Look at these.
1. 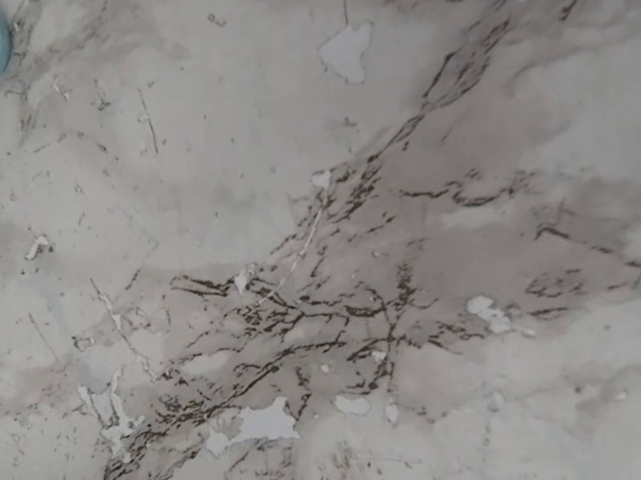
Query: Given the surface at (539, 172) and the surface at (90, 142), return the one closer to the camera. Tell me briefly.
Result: That's the surface at (539, 172).
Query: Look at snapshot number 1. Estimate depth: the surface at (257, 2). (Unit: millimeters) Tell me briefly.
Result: 205mm.
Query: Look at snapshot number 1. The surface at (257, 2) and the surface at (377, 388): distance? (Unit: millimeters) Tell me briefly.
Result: That's roughly 114mm.
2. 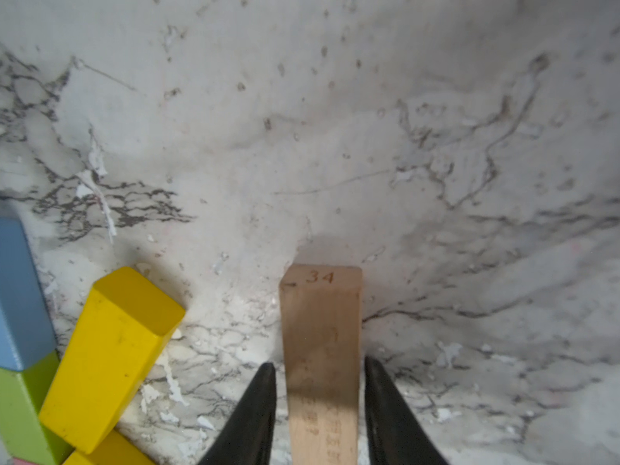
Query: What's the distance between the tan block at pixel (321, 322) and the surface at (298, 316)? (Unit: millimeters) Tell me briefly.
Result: Close to 7mm.
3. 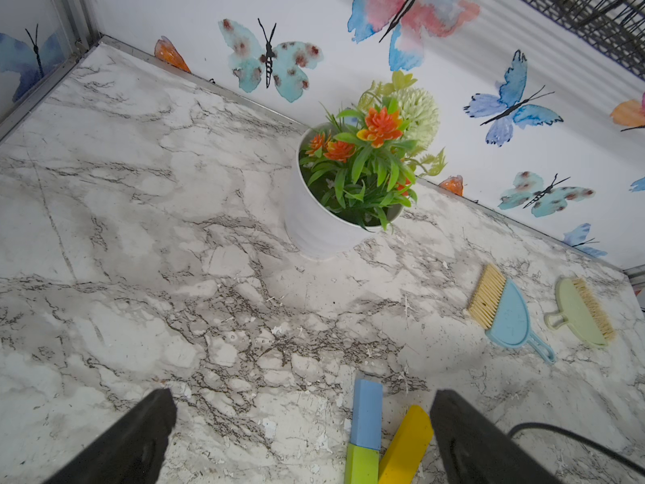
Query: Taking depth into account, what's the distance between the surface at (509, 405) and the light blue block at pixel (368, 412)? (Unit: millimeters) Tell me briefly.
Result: Straight line: 229mm.
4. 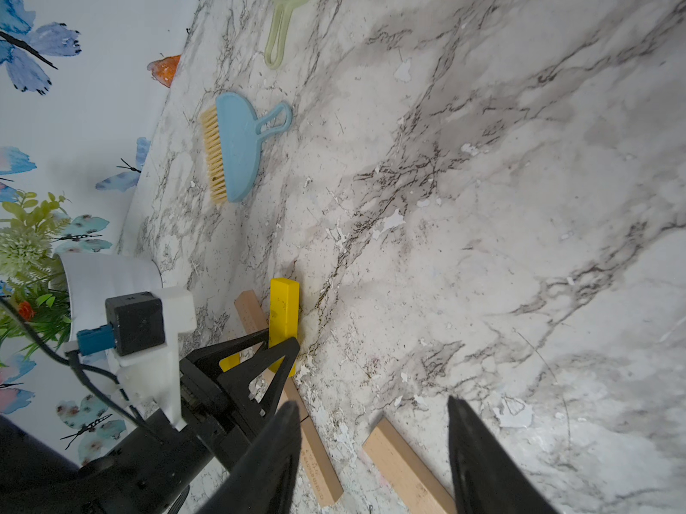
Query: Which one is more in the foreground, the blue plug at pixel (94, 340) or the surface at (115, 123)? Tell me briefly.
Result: The blue plug at pixel (94, 340) is nearer the lens.
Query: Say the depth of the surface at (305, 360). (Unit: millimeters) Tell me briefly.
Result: Maybe 312mm.
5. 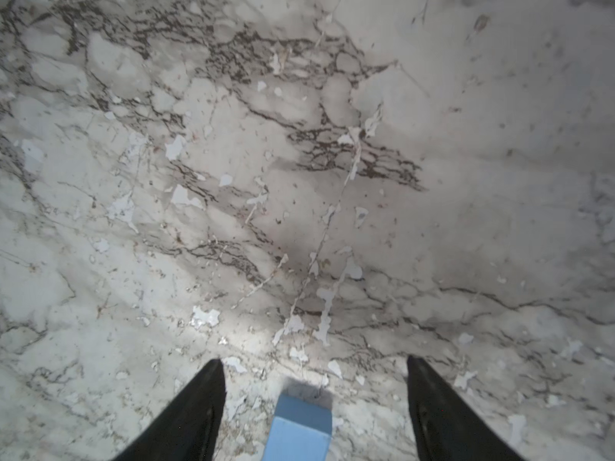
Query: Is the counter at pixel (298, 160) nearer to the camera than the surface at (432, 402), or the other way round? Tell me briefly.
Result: The surface at (432, 402) is closer.
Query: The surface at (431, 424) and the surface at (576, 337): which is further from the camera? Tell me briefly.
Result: The surface at (576, 337) is deeper.
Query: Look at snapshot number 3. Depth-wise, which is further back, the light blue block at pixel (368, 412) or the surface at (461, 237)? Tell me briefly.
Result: That's the surface at (461, 237).
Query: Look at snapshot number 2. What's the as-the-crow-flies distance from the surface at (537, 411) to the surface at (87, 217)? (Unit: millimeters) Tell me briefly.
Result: My estimate is 175mm.
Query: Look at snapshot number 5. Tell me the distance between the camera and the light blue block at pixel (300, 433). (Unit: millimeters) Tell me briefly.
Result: 122mm.
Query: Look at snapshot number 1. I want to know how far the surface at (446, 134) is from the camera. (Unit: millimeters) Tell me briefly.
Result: 187mm.
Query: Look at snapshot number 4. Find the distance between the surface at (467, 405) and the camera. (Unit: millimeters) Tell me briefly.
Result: Roughly 89mm.
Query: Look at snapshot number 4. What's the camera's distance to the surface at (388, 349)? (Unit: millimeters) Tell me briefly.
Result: Around 245mm.
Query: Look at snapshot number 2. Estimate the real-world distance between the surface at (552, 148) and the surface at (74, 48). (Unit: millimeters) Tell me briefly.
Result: roughly 141mm
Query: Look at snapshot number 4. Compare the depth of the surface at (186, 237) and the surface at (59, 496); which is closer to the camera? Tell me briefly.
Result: It looks like the surface at (59, 496) is nearer.
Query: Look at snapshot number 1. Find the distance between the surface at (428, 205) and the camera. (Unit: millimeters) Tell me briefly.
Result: Estimated at 188mm.
